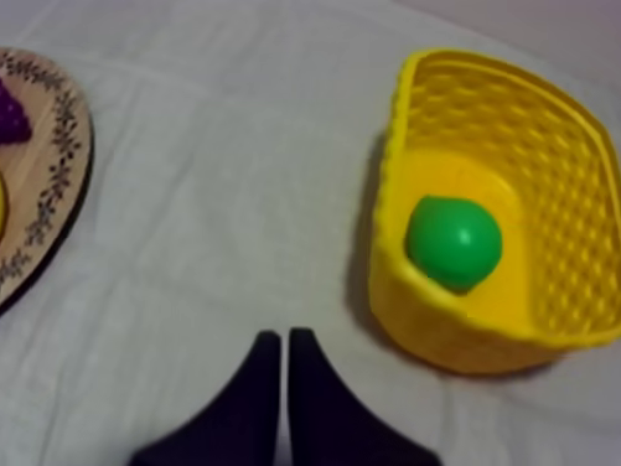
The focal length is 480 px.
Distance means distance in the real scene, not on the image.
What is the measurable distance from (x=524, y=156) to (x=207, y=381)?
30.1cm

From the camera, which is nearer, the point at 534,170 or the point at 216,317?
the point at 216,317

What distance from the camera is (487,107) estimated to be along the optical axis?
1.160 feet

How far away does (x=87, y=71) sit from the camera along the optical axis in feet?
1.25

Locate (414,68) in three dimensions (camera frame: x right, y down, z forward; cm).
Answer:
(6.6, -10.3, 28.6)

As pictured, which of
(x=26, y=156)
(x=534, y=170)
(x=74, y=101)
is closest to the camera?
(x=26, y=156)

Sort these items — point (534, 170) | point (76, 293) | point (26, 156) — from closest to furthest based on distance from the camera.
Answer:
point (76, 293) → point (26, 156) → point (534, 170)

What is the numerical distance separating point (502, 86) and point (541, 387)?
22.6 centimetres

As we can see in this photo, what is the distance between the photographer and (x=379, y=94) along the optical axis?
1.389 feet

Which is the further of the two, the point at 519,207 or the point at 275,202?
the point at 519,207

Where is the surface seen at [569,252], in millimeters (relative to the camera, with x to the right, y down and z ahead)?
(193, 14, 323)

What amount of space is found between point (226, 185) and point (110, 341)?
139mm

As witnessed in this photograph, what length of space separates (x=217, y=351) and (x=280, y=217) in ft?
0.35

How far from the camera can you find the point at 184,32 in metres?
0.42

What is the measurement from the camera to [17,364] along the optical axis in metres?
0.25

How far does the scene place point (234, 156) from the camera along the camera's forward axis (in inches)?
14.17

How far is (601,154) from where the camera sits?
0.31m

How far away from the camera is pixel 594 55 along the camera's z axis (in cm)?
49.0

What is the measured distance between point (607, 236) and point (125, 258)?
33.0 centimetres

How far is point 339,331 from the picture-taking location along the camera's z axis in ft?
1.01

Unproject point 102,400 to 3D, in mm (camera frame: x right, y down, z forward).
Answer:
(-124, 100, 255)

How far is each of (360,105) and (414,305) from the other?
0.751 feet

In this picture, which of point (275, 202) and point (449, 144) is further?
point (449, 144)
